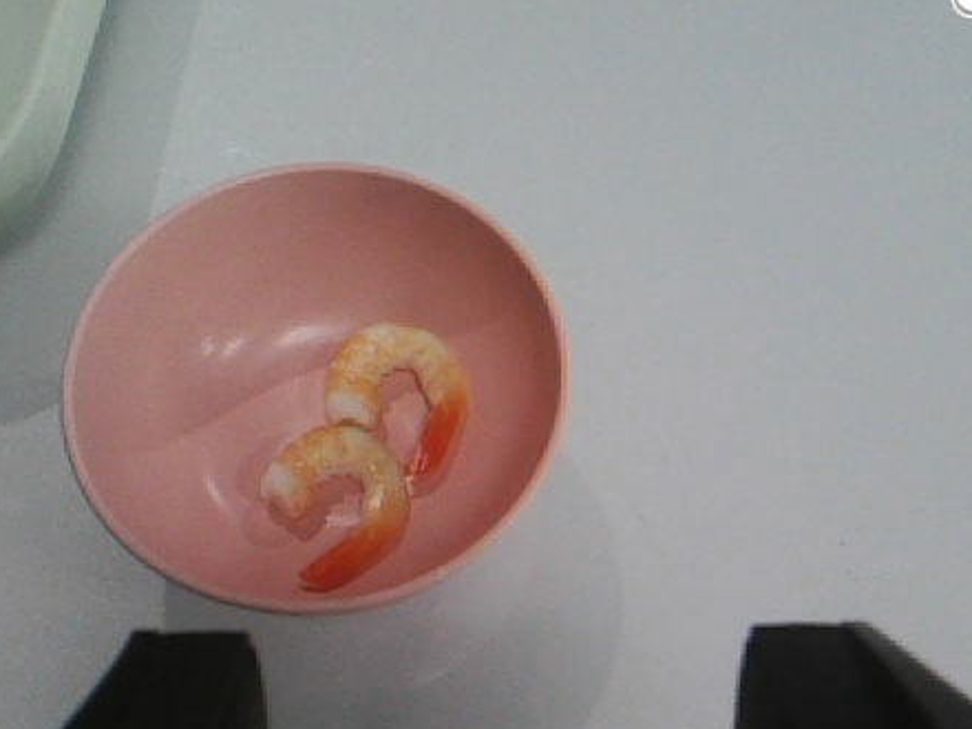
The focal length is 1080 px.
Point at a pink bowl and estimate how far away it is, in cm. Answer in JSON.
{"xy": [210, 330], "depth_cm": 33.1}
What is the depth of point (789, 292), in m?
0.37
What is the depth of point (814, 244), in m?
0.38
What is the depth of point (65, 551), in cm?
33.2
